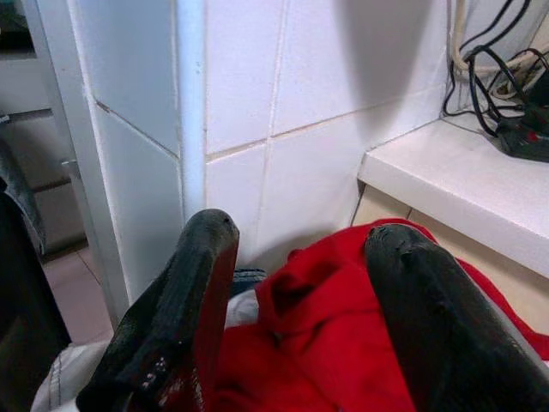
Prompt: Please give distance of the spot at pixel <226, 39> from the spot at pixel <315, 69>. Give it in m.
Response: 0.085

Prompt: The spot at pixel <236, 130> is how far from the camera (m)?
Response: 0.216

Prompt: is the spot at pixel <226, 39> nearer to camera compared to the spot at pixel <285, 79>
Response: yes

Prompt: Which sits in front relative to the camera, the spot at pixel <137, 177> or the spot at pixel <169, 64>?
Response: spot at pixel <169, 64>

